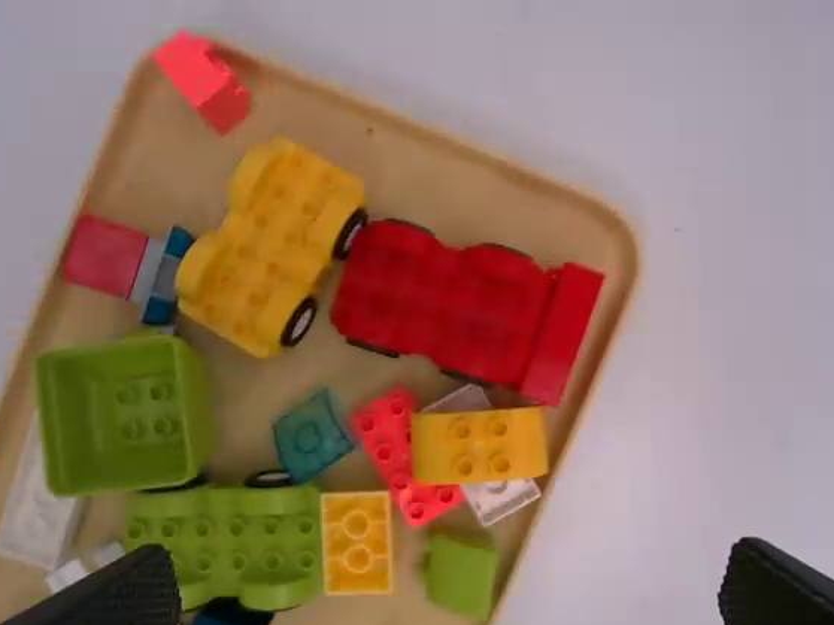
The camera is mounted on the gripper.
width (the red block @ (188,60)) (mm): 24
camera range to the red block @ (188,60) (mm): 263
